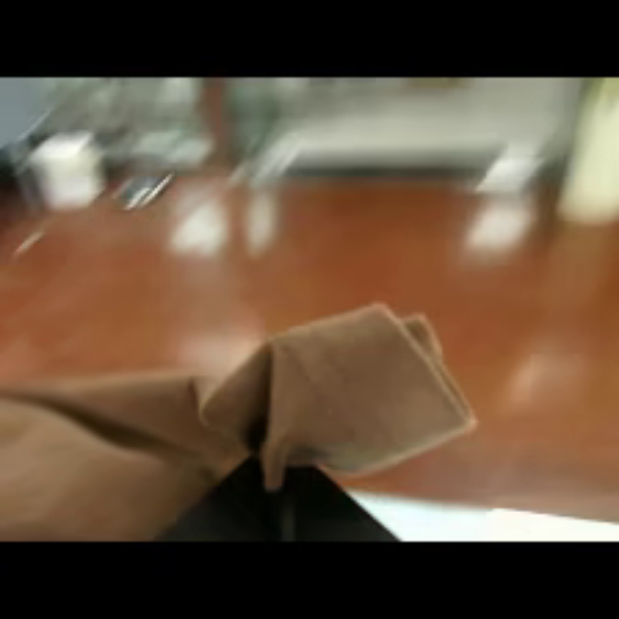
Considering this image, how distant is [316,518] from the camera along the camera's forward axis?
14.2 centimetres

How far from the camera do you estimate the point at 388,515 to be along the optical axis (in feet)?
2.470
